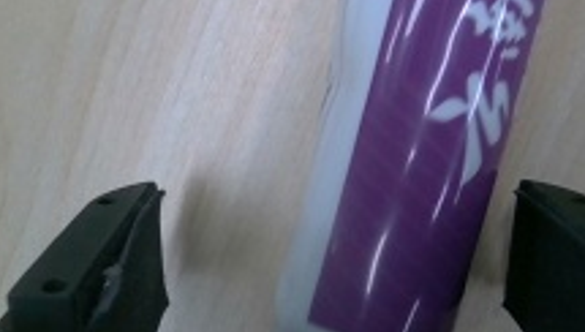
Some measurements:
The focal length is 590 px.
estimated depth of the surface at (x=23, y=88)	12.2 cm
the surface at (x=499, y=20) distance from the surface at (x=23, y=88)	9.3 cm
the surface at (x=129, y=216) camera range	8.1 cm
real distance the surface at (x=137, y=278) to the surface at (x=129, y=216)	0.9 cm
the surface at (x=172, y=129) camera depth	11.8 cm
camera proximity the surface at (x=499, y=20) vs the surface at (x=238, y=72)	The surface at (x=499, y=20)
